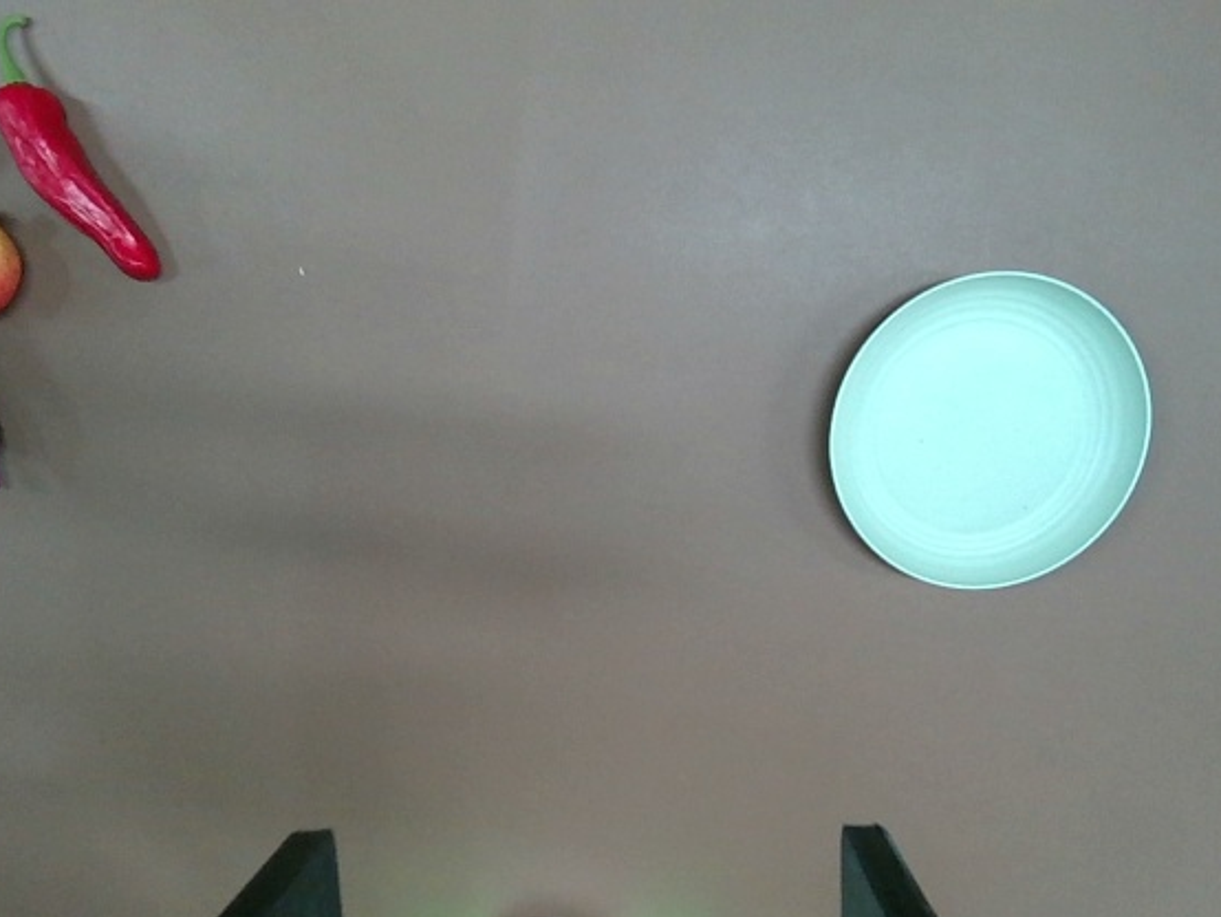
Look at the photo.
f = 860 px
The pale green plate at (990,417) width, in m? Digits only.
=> 0.226
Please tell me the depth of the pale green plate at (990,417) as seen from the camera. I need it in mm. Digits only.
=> 617
